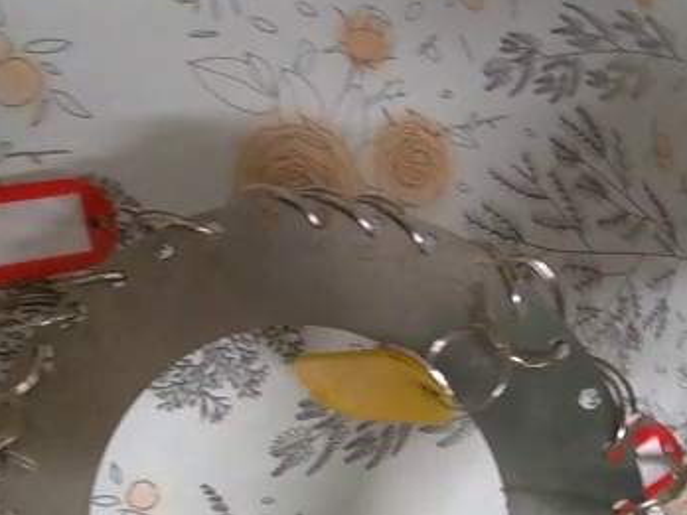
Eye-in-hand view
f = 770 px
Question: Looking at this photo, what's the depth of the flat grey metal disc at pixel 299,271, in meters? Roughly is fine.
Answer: around 0.16 meters

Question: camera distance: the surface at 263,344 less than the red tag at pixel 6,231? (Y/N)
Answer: N

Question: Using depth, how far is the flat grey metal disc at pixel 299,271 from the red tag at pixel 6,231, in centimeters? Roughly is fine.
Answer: around 7 centimeters

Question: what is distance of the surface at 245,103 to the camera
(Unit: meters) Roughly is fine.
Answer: around 0.21 meters

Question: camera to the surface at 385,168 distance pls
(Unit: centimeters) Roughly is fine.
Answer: around 23 centimeters

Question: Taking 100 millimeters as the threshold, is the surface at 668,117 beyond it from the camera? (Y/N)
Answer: Y

